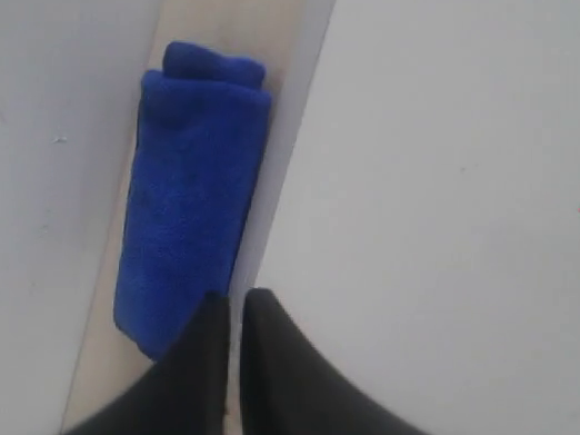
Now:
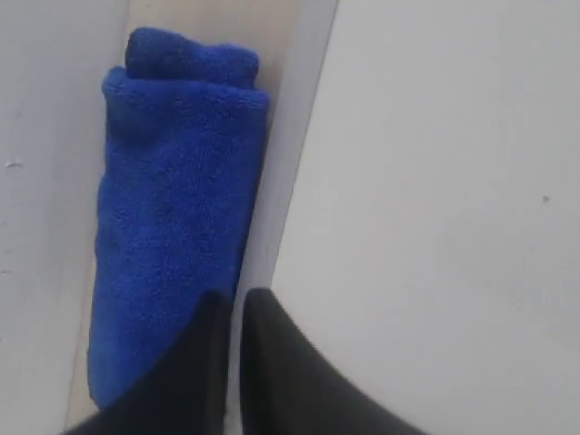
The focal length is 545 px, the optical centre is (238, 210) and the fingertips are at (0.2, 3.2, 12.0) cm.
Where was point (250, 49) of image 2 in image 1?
[259, 61]
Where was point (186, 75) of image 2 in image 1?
[210, 77]
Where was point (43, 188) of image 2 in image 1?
[80, 162]
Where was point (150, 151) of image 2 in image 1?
[180, 133]
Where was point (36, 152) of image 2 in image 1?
[78, 132]
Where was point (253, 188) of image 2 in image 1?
[256, 168]
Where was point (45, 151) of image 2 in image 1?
[84, 132]
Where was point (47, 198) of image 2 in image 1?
[82, 171]
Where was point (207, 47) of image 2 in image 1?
[227, 57]
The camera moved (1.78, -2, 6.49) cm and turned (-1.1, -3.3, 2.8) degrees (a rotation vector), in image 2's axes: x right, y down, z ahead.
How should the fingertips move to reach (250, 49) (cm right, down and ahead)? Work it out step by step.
In image 1: (259, 61)
Lens distortion: small
Corrected for the turn = (259, 61) rotated by (1.1, 3.3, -2.8) degrees = (283, 48)
Shift in x = 283 − 250 = 33 px
Pixels from centre = 283 − 238 = 45 px
Depth = (focal length × move right − pixels from centre × move ahead) ÷ shift = (545 × 1.78 − 45 × 6.49) ÷ 33 = (970.1 − 292.05) ÷ 33 = 678.05 ÷ 33 = 20.5 cm
Right of the camera = (x − centre x) × depth ÷ focal length = (250 − 238) × 20.5 ÷ 545 = 0.5 cm
Down from the camera = (y − centre y) × depth ÷ focal length = (49 − 210) × 20.5 ÷ 545 = -6.1 cm
Offset = (right, down, depth) − fingertips = (0.5, -6.1, 20.5) − (0.2, 3.2, 12.0) = (0.3, -9.3, 8.5) cm
Would the fingertips close on that exact spot? no
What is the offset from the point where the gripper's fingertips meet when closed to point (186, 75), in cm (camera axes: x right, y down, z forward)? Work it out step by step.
In image 1: (210, 77)
Lens distortion: small
Corrected for the turn = (210, 77) rotated by (1.1, 3.3, -2.8) degrees = (235, 67)
Shift in x = 235 − 186 = 49 px
Pixels from centre = 235 − 238 = -3 px
Depth = (focal length × move right − pixels from centre × move ahead) ÷ shift = (545 × 1.78 − (-3) × 6.49) ÷ 49 = (970.1 − (-19.47)) ÷ 49 = 989.57 ÷ 49 = 20.2 cm
Right of the camera = (x − centre x) × depth ÷ focal length = (186 − 238) × 20.2 ÷ 545 = -1.9 cm
Down from the camera = (y − centre y) × depth ÷ focal length = (75 − 210) × 20.2 ÷ 545 = -5.0 cm
Offset = (right, down, depth) − fingertips = (-1.9, -5.0, 20.2) − (0.2, 3.2, 12.0) = (-2.1, -8.2, 8.2) cm
Would the fingertips close on that exact spot? no
